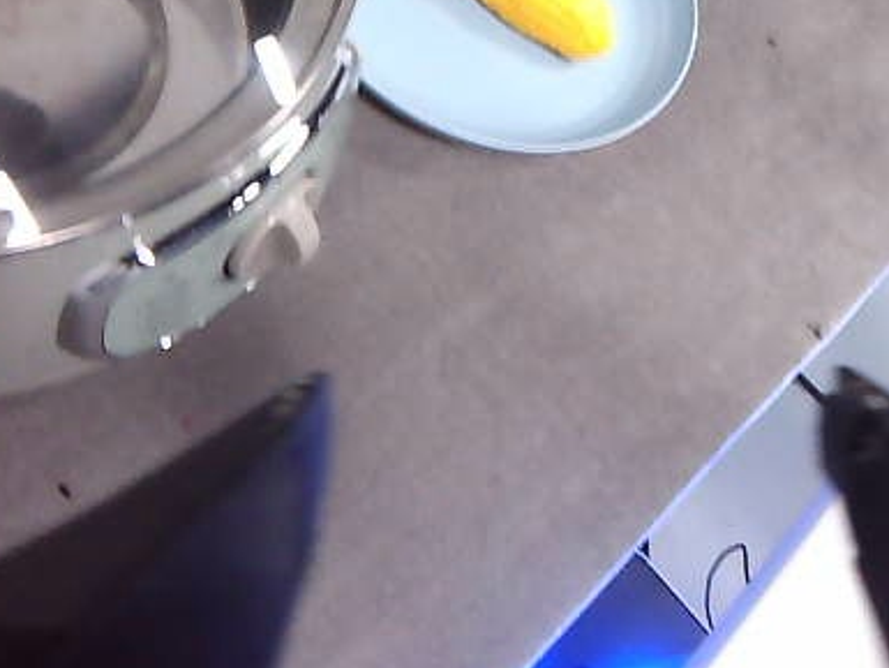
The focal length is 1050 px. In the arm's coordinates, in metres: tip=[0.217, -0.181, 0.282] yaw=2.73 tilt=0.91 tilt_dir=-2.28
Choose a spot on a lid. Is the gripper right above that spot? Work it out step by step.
Lid: pixel (86, 1)
Going straight down, the gripper lands at: (304, 632)
Offset right in the image ≈ -0.105 m
Offset up in the image ≈ 0.194 m
Image right, in the arm's axes = (cos(yaw), sin(yaw)) = (cos(2.73), sin(2.73)) = (-0.916, 0.400)
Image up, in the arm's axes = (-sin(yaw), cos(yaw)) = (-0.400, -0.916)
Move = offset right × image right + offset up × image up = -0.105 × (-0.916, 0.400) + 0.194 × (-0.400, -0.916) = (0.019, -0.220) m
New position = tip + move = (0.217, -0.181) + (0.019, -0.220) = (0.236, -0.401) m
Length of the move = √(0.019² + (-0.220)²) = 0.221 m
Lined up (within 0.02 m)? 0.221 ≥ 0.02, so no
